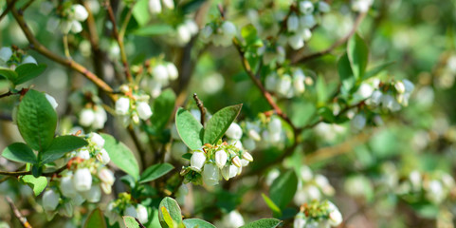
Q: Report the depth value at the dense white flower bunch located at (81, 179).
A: 29.9 cm
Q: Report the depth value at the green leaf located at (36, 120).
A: 30.8 cm
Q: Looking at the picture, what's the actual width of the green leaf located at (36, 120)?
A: 1.8 cm
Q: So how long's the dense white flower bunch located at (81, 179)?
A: 4.3 cm
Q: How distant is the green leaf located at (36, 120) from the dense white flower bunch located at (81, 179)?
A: 3.5 cm
